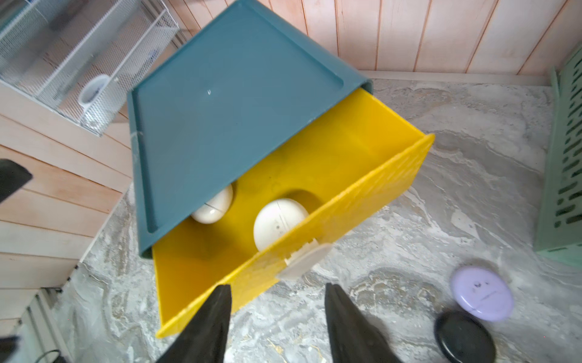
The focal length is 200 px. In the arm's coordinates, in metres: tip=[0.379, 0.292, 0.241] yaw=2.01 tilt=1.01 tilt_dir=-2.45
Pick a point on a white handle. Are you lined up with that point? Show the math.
White handle: pixel (304, 262)
Spot straight below the gripper: (340, 296)
Error right in the image ≈ 0.001 m
Error up in the image ≈ 0.018 m
Image right, in the arm's axes = (cos(yaw), sin(yaw)) = (cos(2.01), sin(2.01)) = (-0.425, 0.905)
Image up, in the arm's axes = (-sin(yaw), cos(yaw)) = (-0.905, -0.425)
Move = error right × image right + error up × image up = 0.001 × (-0.425, 0.905) + 0.018 × (-0.905, -0.425) = (-0.017, -0.007) m
Target = tip + move = (0.379, 0.292) + (-0.017, -0.007) = (0.362, 0.285) m
Distance to move = √((-0.017)² + (-0.007)²) = 0.018 m
Lined up (within 0.02 m)? 0.018 < 0.02, so yes
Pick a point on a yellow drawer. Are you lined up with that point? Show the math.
Yellow drawer: pixel (377, 188)
Spot straight below the gripper: (340, 296)
Error right in the image ≈ 0.054 m
Error up in the image ≈ 0.053 m
Image right, in the arm's axes = (cos(yaw), sin(yaw)) = (cos(2.01), sin(2.01)) = (-0.425, 0.905)
Image up, in the arm's axes = (-sin(yaw), cos(yaw)) = (-0.905, -0.425)
Move = error right × image right + error up × image up = 0.054 × (-0.425, 0.905) + 0.053 × (-0.905, -0.425) = (-0.071, 0.026) m
Target = tip + move = (0.379, 0.292) + (-0.071, 0.026) = (0.308, 0.318) m
Distance to move = √((-0.071)² + 0.026²) = 0.076 m
Lined up (within 0.02 m)? 0.076 ≥ 0.02, so no
